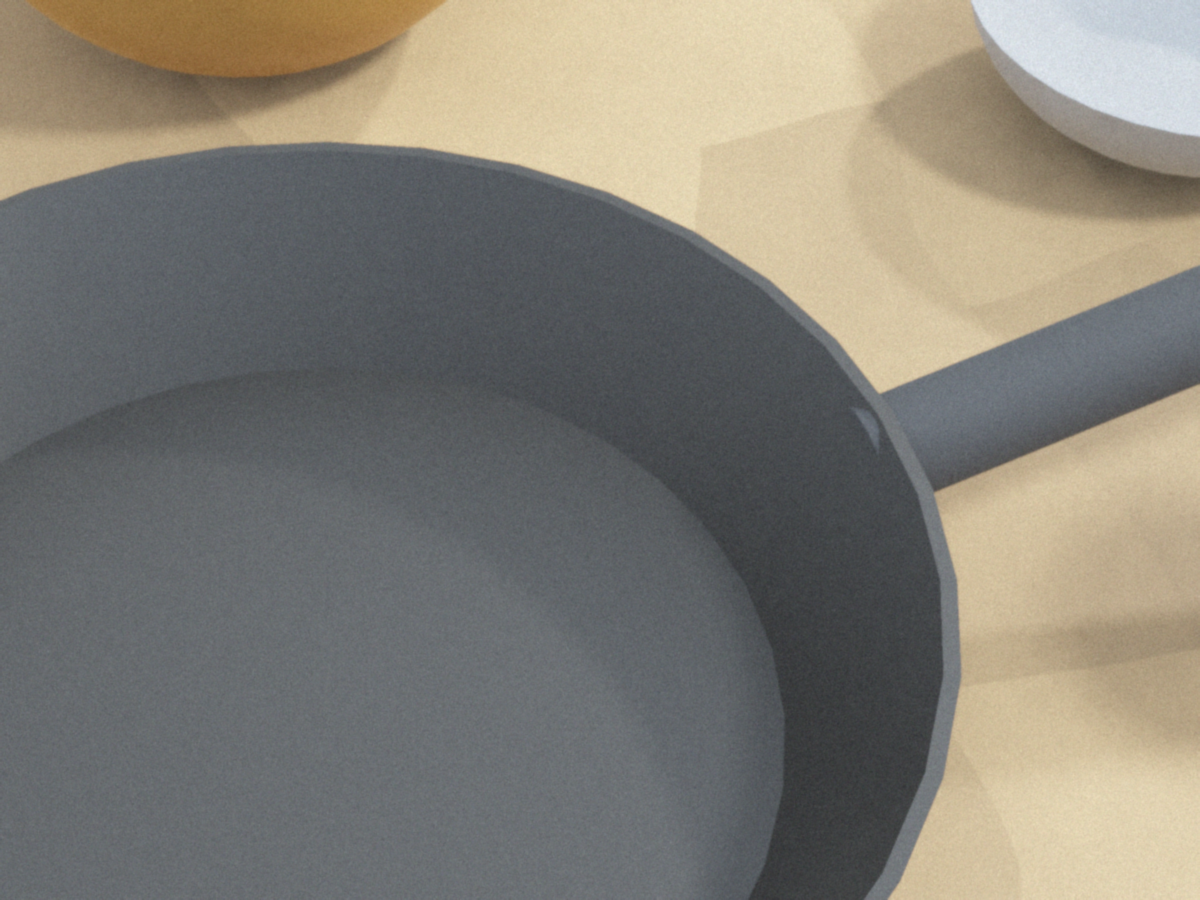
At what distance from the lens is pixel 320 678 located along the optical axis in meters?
0.40

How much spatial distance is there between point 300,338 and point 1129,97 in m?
0.22

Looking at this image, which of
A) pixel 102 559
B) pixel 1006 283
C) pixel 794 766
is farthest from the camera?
pixel 1006 283

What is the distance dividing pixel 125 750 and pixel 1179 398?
236mm

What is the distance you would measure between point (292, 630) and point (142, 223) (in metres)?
0.10

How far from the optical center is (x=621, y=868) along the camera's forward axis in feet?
1.21

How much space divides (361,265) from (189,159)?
0.04m

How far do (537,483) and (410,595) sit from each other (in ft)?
0.13

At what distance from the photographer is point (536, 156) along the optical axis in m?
0.51

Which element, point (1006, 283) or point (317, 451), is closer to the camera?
point (317, 451)

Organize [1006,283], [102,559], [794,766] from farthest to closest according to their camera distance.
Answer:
[1006,283]
[102,559]
[794,766]

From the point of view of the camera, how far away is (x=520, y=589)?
0.41 meters

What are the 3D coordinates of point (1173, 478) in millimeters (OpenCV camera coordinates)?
(121, 6, 438)

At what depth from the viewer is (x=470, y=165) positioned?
1.430 feet

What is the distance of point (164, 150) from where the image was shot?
0.51 m

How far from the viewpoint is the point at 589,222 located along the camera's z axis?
43.1cm

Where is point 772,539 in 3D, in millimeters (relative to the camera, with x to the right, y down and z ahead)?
(34, 18, 407)

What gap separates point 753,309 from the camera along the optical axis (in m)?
0.41

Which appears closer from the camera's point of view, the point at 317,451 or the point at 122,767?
the point at 122,767

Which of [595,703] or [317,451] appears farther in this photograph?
[317,451]

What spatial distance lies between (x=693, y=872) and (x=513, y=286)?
0.14 metres

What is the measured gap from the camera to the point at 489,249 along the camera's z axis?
1.444 ft

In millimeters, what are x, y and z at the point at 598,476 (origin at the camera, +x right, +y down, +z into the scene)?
(0, 6, 431)
